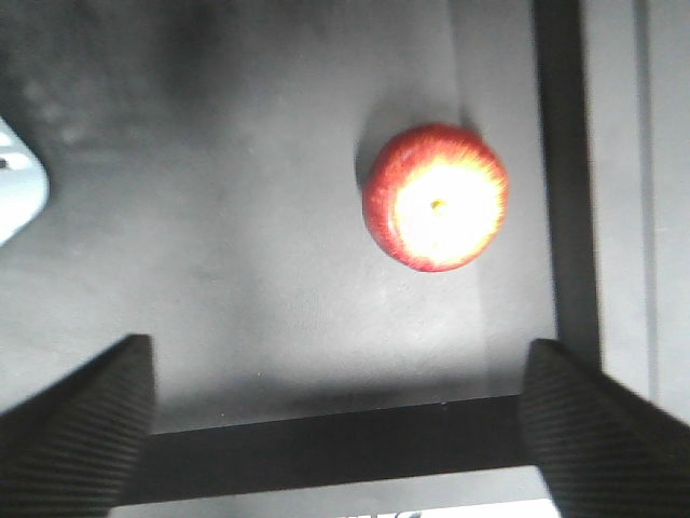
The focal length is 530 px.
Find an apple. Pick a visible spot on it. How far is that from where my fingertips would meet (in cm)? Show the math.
Where the fingertips would meet: at (344, 379), depth ≈ 12.0 cm
Apple: at (435, 191), depth ≈ 25.3 cm
Forward = object depth - fingertip depth = 25.3 - 12.0 = 13.3 cm
Right of the fingertips ≈ 4.3 cm
Down from the fingertips ≈ -5.5 cm
Straight-line distance = sqrt(forward^2 + right^2 + down^2) = sqrt(13.3^2 + 4.3^2 + (-5.5)^2) = 15.0 cm
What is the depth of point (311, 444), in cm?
34.3
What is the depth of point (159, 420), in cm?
37.4
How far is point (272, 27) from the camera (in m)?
0.302
